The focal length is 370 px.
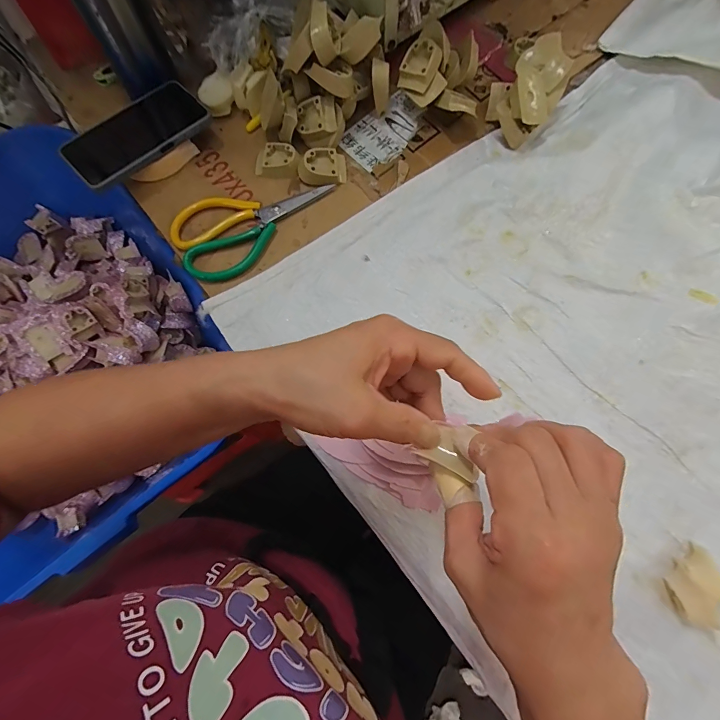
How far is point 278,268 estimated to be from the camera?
0.419 metres

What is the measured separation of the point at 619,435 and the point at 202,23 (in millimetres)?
721

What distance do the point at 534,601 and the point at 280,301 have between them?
0.347 meters

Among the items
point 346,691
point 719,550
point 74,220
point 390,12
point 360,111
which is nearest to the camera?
point 346,691

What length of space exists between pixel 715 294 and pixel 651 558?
28.4cm

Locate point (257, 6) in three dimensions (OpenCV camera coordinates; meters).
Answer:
(-0.124, -0.429, 0.450)

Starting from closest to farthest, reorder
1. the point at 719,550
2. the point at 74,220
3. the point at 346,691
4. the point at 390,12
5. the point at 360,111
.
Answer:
the point at 346,691 < the point at 719,550 < the point at 390,12 < the point at 360,111 < the point at 74,220

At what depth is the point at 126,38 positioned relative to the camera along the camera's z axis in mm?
418

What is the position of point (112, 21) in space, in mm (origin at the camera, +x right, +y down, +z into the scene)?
(-267, -366, 401)

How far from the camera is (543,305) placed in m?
0.405

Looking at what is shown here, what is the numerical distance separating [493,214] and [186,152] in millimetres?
375

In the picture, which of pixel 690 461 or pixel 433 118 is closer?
pixel 690 461

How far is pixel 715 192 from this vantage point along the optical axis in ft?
1.369

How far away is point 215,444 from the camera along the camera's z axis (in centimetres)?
42.9

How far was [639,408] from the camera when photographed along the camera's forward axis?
37.3 centimetres

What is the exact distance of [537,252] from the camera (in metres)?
0.417

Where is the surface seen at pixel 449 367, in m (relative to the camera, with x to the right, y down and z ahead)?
(0.051, 0.004, 0.213)

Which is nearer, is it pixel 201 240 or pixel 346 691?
pixel 346 691

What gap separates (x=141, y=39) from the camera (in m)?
0.424

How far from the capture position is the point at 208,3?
486 millimetres

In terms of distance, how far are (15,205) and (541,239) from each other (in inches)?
34.16

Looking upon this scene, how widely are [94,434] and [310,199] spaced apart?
1.127 feet
